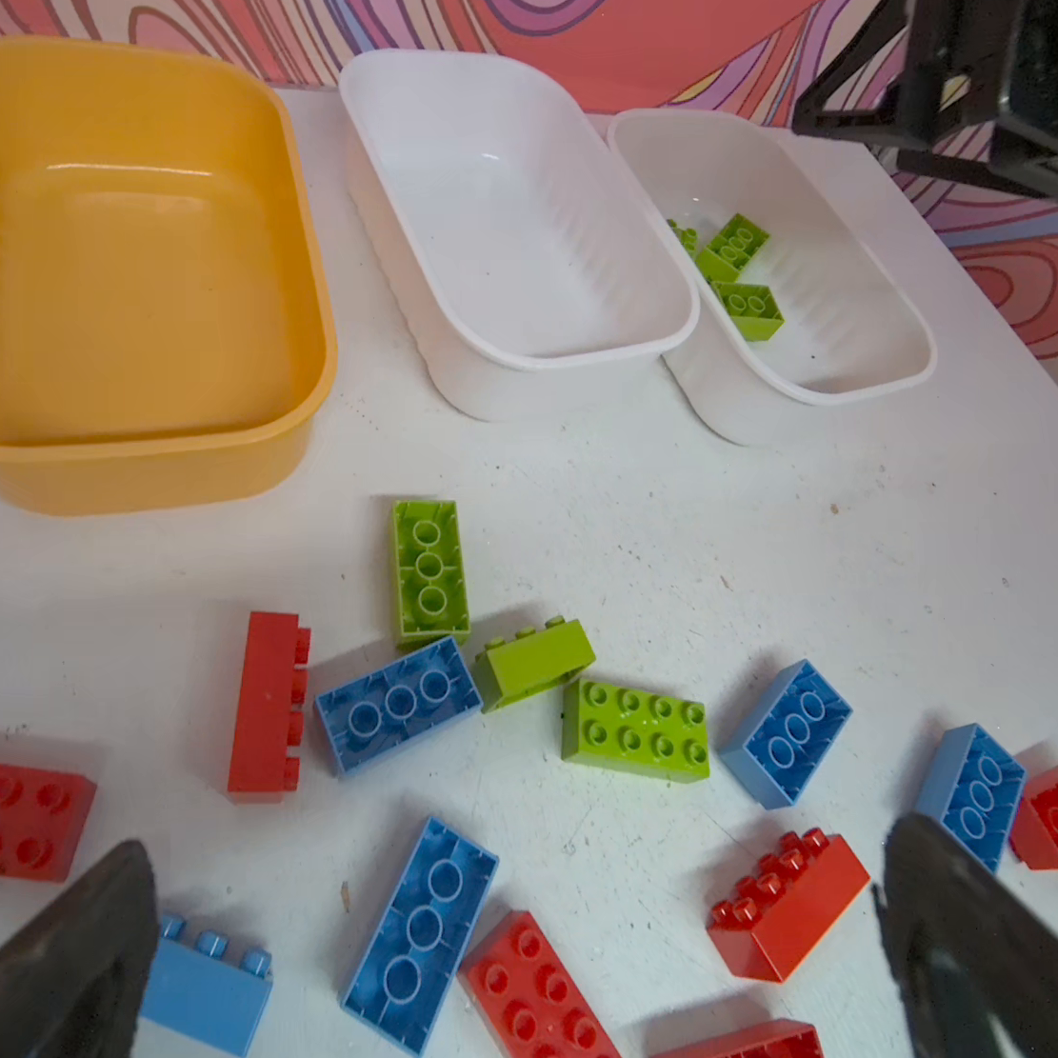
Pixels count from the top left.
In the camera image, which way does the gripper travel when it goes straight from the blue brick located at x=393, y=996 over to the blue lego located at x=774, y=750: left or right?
right
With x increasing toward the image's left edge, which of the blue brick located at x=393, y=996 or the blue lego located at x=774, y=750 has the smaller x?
the blue lego
